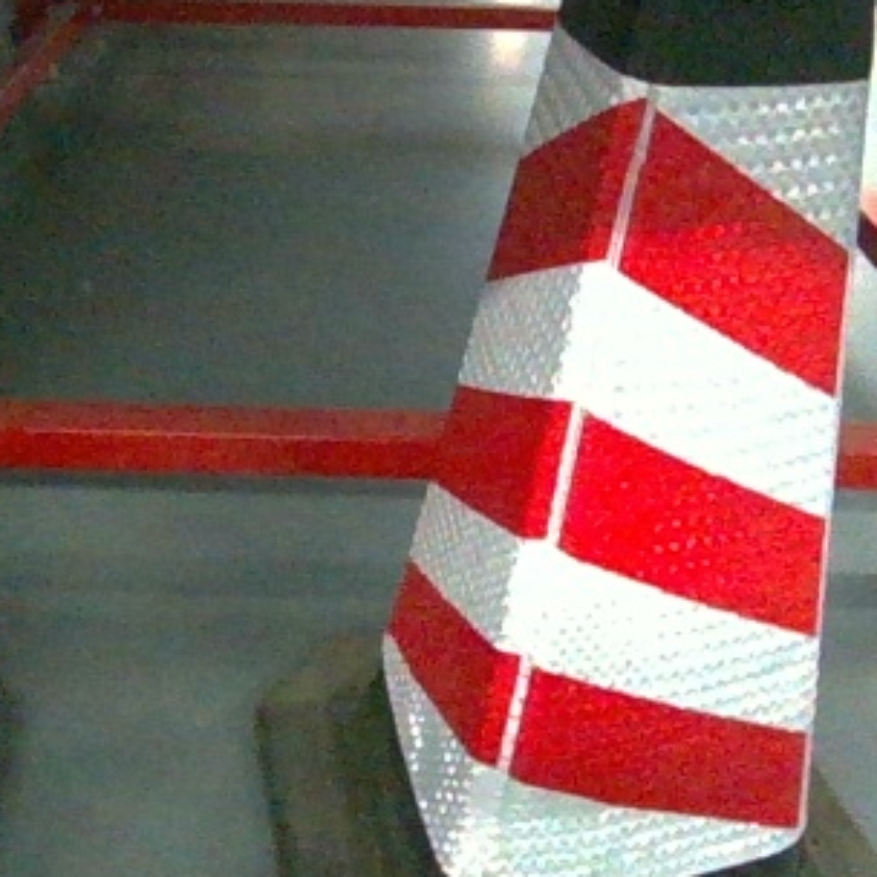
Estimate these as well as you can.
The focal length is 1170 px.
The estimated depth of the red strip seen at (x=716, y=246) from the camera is 18.3 inches.
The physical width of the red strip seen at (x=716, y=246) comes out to 2.1 inches.
